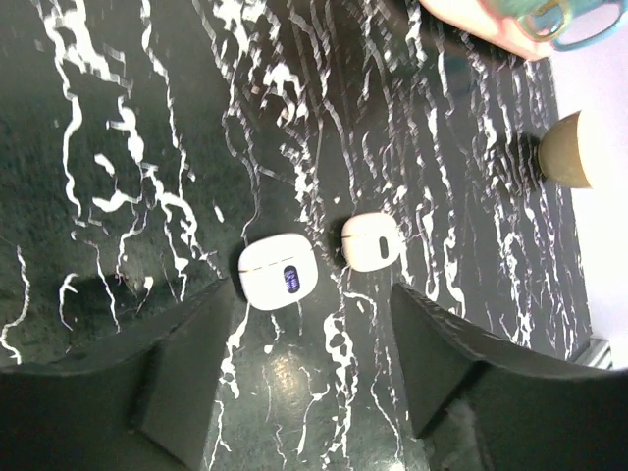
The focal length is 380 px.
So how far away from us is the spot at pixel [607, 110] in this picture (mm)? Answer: 643 mm
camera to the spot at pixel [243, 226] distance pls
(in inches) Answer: 10.0 in
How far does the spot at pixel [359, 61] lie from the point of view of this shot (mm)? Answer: 338 mm
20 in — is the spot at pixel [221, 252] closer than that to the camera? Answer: yep
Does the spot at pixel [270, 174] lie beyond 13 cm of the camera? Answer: yep
